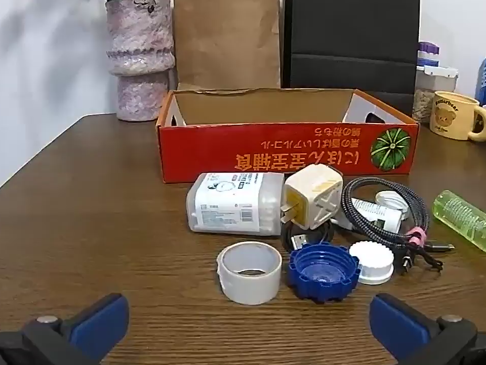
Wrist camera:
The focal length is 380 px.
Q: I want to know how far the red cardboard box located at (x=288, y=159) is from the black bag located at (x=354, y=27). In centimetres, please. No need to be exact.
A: Just about 36 cm.
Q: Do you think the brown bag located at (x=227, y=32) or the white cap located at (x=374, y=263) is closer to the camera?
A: The white cap is closest.
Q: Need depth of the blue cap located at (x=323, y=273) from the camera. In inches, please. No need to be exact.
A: The depth is 11 in.
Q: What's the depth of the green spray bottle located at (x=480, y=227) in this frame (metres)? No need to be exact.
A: That's 0.31 m.
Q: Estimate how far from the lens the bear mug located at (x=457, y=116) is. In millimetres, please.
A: It's about 628 mm away.
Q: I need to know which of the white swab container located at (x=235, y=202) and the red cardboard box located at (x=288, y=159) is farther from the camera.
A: The red cardboard box is further away.
